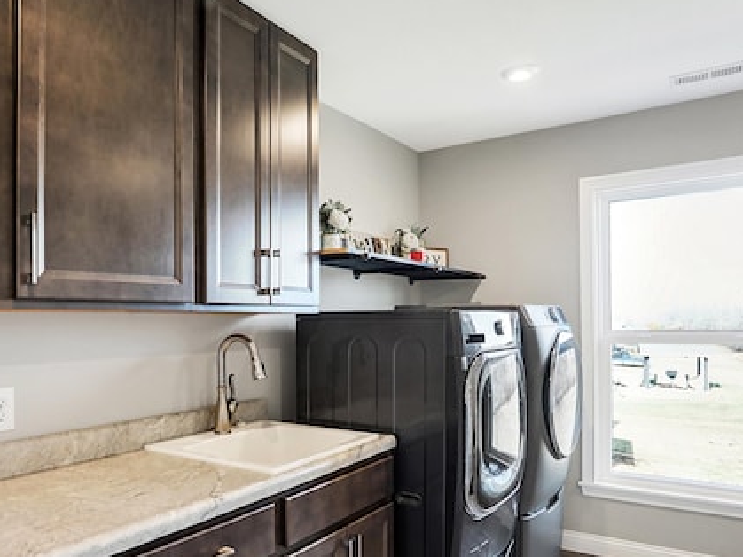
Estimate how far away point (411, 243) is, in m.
3.30
